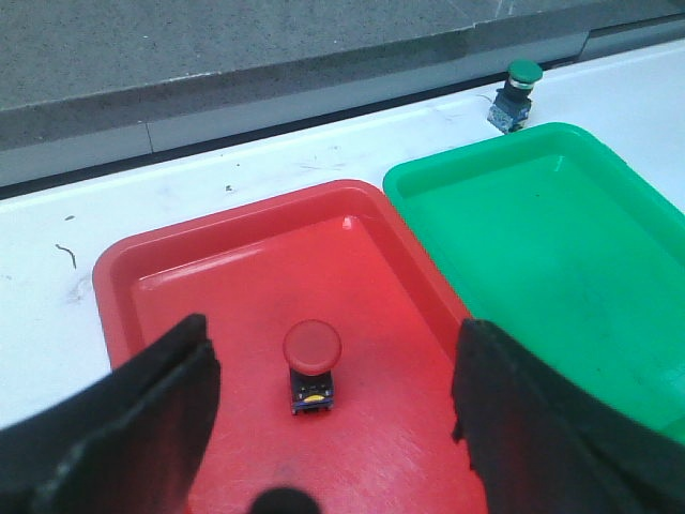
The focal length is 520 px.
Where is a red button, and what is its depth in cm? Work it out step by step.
Pixel: (313, 347)
Endpoints: (286, 360), (337, 334)
Apparent span = √((337 - 286)² + (360 - 334)²) = 57 px
True span ≈ 3.7 cm
Distance = focal length × true span / apparent span = 520 × 3.7 / 57 = 33.8 cm
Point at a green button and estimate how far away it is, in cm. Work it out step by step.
Pixel: (524, 70)
Endpoints: (508, 71), (542, 71)
Apparent span = 542 - 508 = 34 px
True span ≈ 3.7 cm
Distance = focal length × true span / apparent span = 520 × 3.7 / 34 = 56.6 cm
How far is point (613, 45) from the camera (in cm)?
76.4
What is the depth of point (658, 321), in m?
0.464
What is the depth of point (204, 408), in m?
0.102
